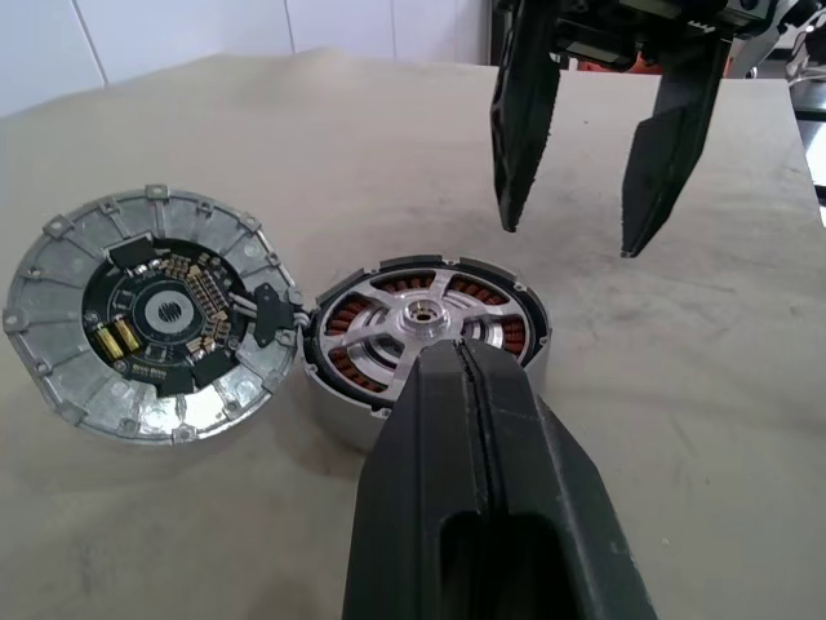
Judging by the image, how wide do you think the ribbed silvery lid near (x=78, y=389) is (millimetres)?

Approximately 78mm

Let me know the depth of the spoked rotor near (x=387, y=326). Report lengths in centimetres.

Approximately 17.6cm

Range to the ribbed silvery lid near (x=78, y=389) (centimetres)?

Approximately 14.6cm

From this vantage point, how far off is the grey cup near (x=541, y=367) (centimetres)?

Approximately 17.1cm

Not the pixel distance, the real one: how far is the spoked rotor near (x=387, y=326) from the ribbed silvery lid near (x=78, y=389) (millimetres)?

Approximately 95mm

